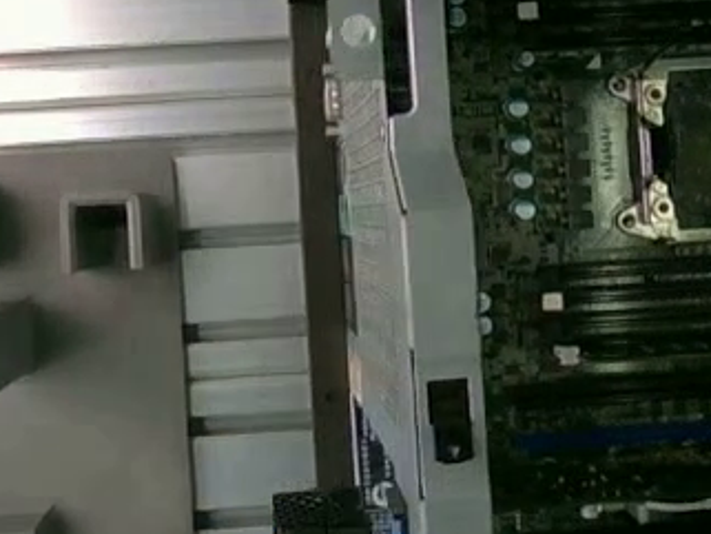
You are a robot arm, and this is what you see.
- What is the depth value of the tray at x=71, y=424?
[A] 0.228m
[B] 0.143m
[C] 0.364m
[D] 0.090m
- C
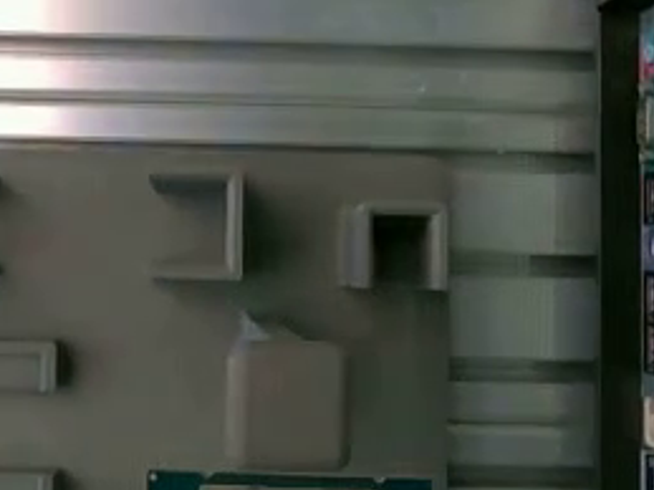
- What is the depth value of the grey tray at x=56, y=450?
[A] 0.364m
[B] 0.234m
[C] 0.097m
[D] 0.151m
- A
